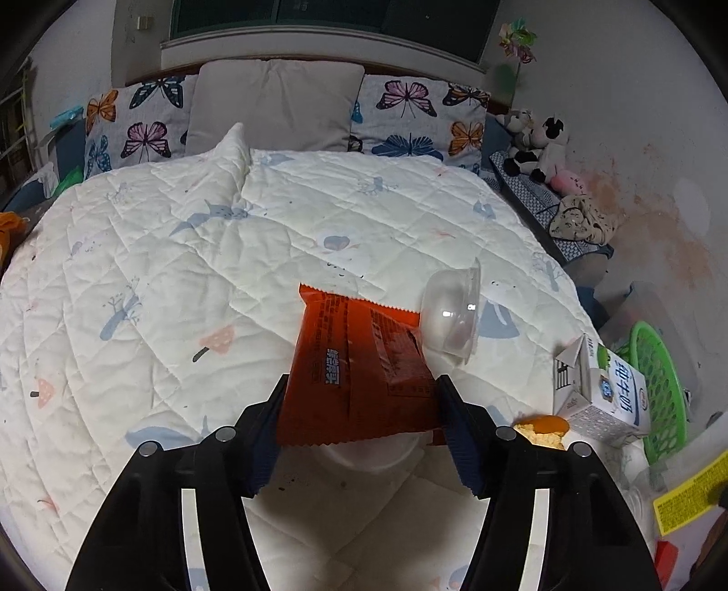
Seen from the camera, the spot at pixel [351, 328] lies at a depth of 138 mm.
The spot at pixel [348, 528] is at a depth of 112 mm.
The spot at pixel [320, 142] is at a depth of 801 mm.
